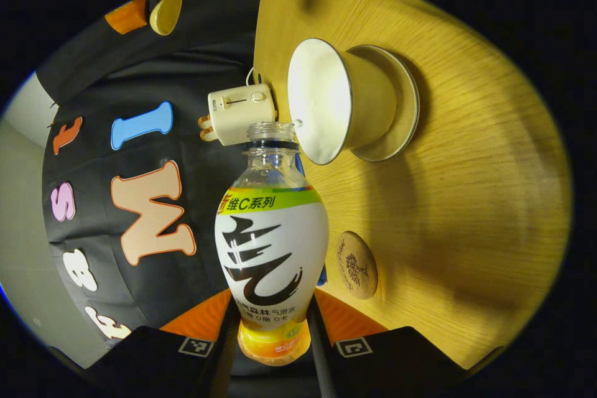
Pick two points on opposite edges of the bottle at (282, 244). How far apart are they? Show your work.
Actual size ≈ 5.0 cm
Endpoints: (216, 244), (327, 244)
Apparent size = 327 - 216 = 111 px
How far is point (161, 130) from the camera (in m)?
0.609
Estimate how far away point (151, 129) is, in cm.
60.2
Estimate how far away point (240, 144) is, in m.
0.671
